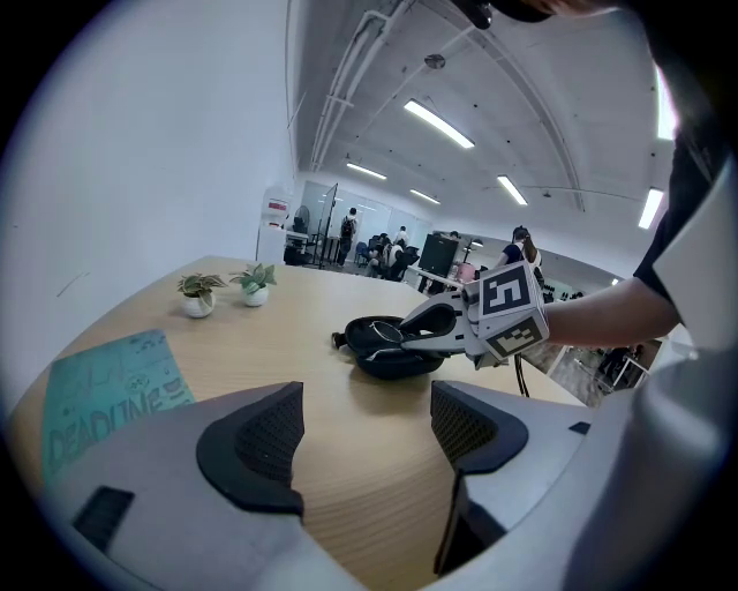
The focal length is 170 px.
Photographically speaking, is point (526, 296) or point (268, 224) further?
point (268, 224)

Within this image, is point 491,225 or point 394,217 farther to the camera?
point 394,217

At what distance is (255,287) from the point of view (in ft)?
1.013

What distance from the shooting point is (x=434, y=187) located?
5178 mm

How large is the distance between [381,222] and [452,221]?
232.2cm

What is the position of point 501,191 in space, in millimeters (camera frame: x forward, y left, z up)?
(3773, -3757, 2956)

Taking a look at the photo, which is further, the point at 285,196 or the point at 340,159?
the point at 340,159

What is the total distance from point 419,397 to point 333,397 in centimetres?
12.3

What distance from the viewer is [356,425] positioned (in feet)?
0.552

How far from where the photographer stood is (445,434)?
6.5cm

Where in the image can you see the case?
(389,349)

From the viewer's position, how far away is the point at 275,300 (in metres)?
0.396

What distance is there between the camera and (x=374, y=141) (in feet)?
12.274

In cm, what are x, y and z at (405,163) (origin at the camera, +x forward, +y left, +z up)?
(446.4, -112.2, 399.9)

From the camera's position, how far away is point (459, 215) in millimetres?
4834

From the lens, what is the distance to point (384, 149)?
401.6 centimetres

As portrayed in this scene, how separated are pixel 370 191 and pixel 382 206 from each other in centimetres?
60.5

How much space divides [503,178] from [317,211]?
188.96 inches
